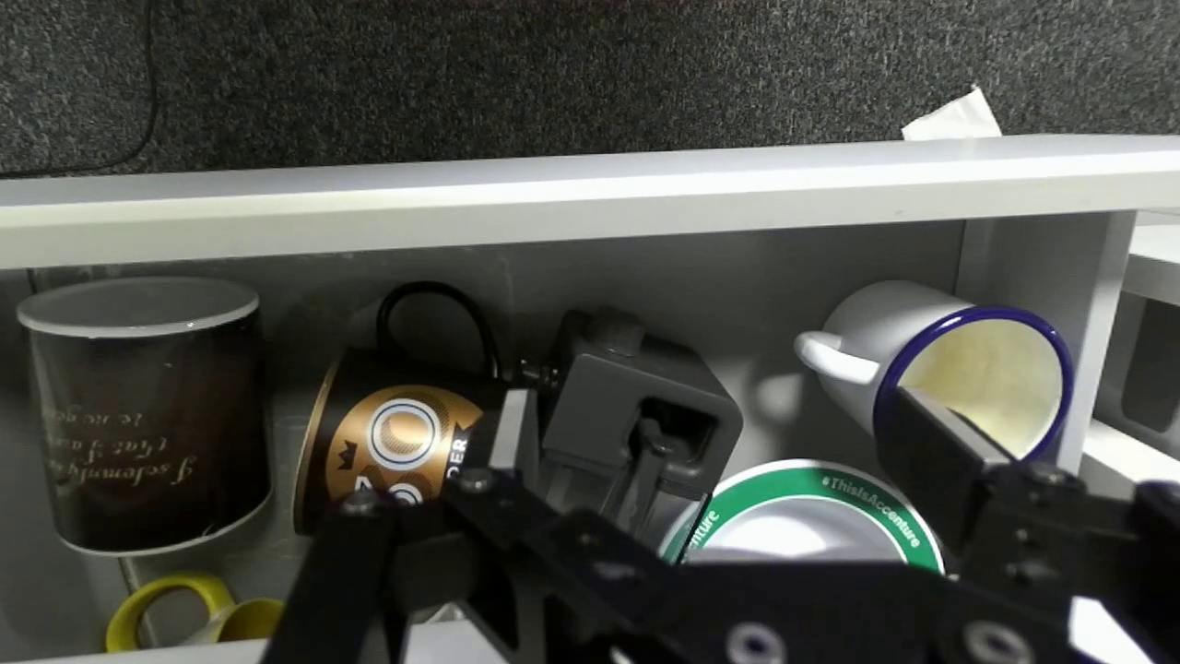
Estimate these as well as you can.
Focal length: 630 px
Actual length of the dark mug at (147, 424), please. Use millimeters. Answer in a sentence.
The physical length of the dark mug at (147, 424) comes to roughly 122 mm.
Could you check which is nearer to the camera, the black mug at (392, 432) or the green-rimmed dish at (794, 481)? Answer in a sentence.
Between the black mug at (392, 432) and the green-rimmed dish at (794, 481), the one that comes first in depth is the black mug.
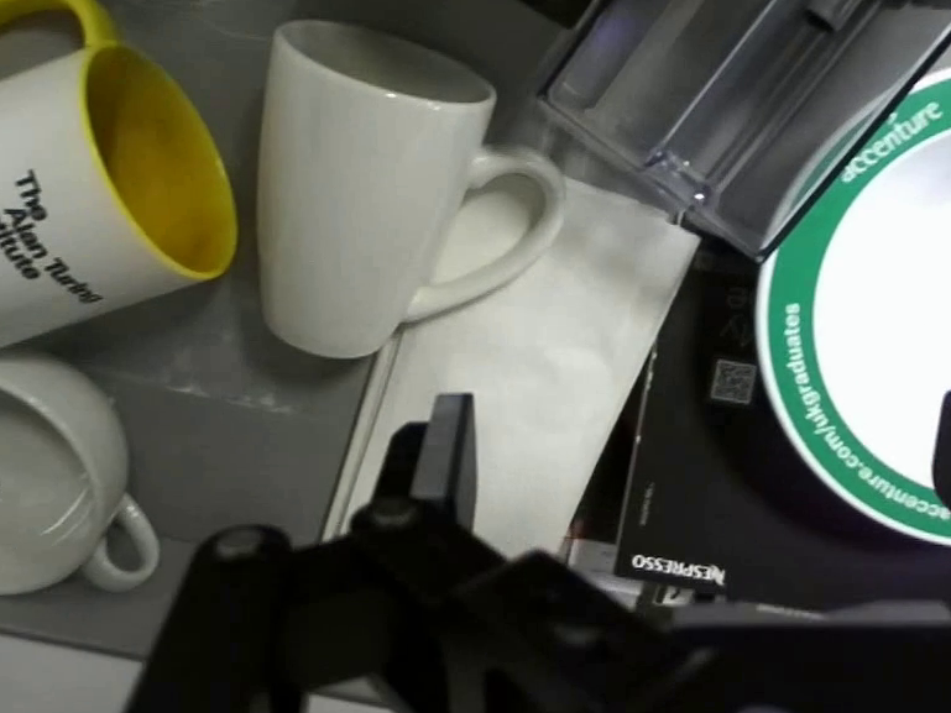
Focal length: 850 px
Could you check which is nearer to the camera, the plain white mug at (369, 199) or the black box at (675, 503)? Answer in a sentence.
Between the plain white mug at (369, 199) and the black box at (675, 503), the one that comes first in depth is the plain white mug.
